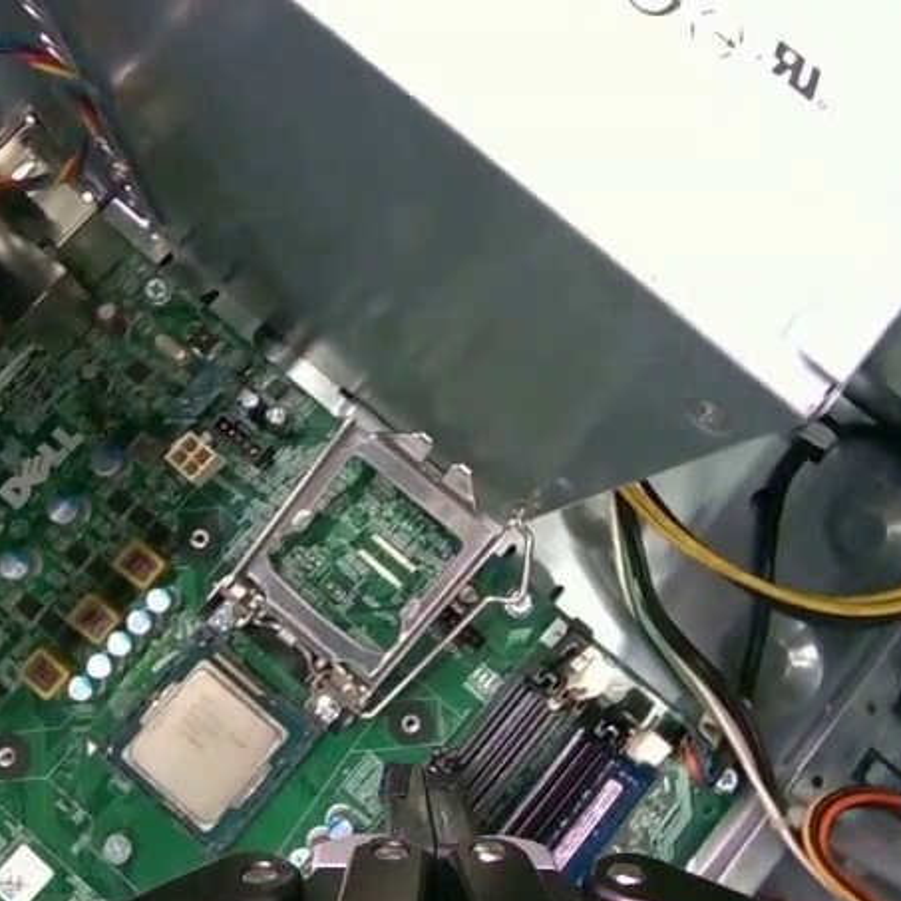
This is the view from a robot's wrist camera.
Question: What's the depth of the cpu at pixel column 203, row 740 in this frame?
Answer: Estimated at 0.201 m.

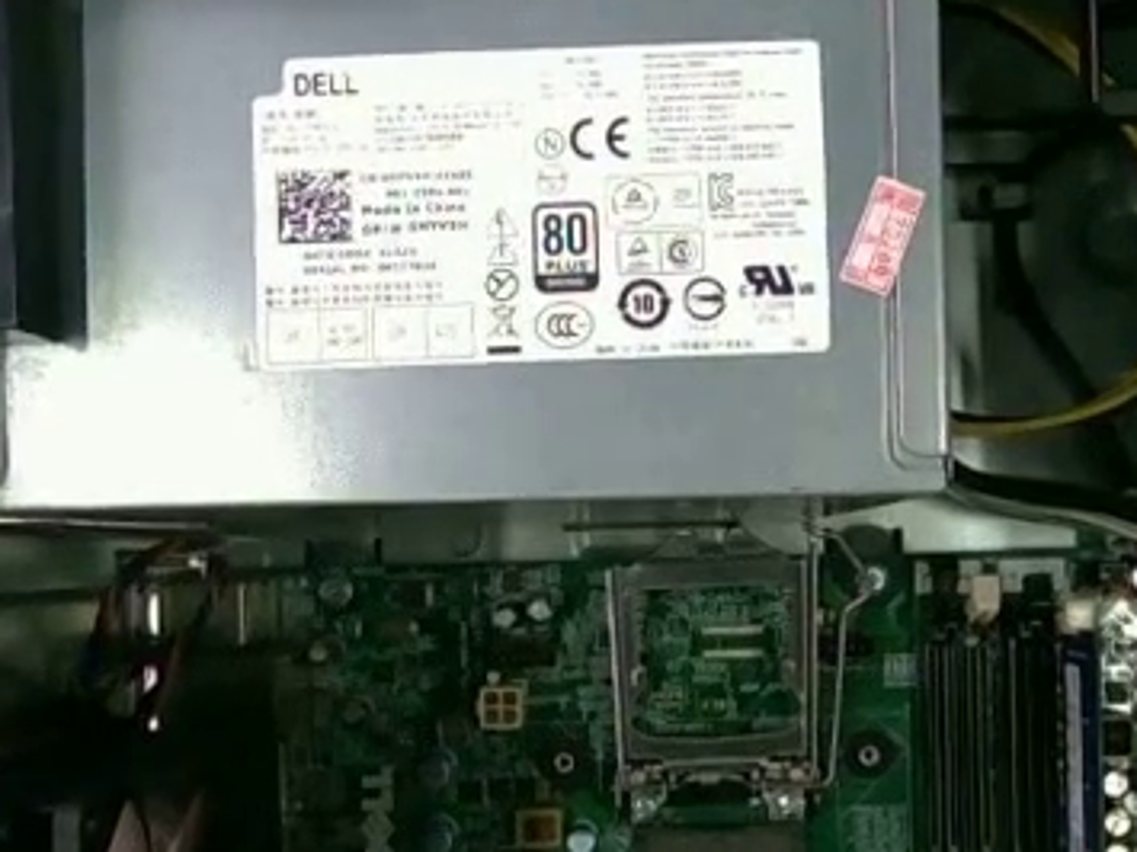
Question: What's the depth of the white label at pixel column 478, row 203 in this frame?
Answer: Estimated at 0.172 m.

